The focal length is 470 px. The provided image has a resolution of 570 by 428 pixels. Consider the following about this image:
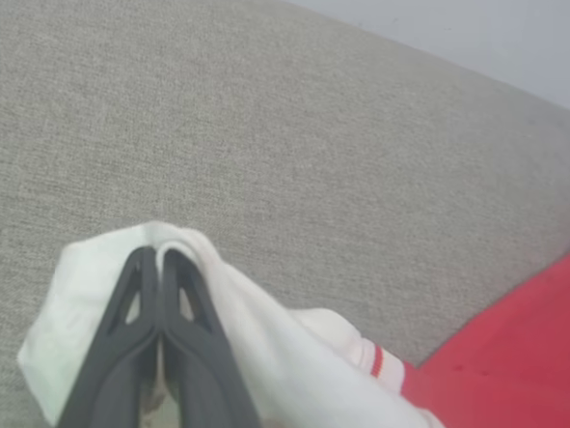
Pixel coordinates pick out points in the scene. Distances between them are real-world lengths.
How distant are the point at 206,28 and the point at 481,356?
24.2 centimetres

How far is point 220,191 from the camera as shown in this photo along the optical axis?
0.211 m

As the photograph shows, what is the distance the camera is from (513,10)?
0.666m

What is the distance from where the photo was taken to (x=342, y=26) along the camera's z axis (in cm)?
41.5

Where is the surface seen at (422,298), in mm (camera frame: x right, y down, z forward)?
(60, 38, 230)

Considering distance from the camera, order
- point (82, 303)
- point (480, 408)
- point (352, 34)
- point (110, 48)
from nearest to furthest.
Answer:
point (82, 303) → point (480, 408) → point (110, 48) → point (352, 34)

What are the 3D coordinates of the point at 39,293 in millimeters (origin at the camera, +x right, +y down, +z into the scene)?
(-81, 27, 145)

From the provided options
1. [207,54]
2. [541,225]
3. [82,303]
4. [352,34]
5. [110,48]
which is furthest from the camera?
[352,34]

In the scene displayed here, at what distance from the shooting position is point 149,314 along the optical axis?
77 mm

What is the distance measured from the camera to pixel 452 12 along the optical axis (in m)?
0.652

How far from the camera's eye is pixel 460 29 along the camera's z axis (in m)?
0.673

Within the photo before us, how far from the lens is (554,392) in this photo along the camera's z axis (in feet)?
0.742

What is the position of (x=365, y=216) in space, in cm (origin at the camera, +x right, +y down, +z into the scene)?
(3.7, 0.1, 24.6)

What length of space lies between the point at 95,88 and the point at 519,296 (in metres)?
0.230

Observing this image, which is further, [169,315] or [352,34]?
[352,34]

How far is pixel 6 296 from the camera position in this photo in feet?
0.456

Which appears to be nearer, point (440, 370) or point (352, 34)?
point (440, 370)

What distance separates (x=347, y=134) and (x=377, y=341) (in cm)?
13.0

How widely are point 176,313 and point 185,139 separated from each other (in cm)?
15.7

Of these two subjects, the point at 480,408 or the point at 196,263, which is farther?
the point at 480,408

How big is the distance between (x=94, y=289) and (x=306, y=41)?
0.998ft

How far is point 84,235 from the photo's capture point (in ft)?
0.543

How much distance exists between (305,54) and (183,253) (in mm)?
278
